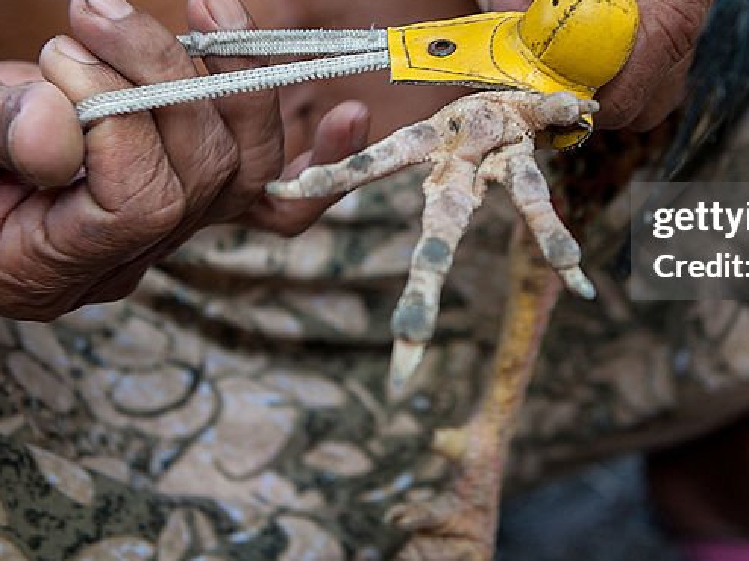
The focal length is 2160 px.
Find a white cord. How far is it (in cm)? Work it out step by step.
Position in the image: (225, 84)
Endpoints: (76, 109), (387, 56)
Size in the image = √((387 - 76)² + (109 - 56)²) = 315 px
True size ≈ 9.1 cm
Distance from the camera = focal length × true size / size in the image = 2160 × 9.1 / 315 = 62.4 cm
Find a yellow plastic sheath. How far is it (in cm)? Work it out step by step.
Position in the image: (528, 44)
Endpoints: (391, 62), (636, 25)
Size in the image = √((636 - 391)² + (62 - 25)²) = 248 px
True size ≈ 7.3 cm
Distance from the camera = focal length × true size / size in the image = 2160 × 7.3 / 248 = 63.6 cm
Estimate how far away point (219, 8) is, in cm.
66.8
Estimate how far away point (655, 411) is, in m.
0.879
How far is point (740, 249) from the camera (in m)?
0.843
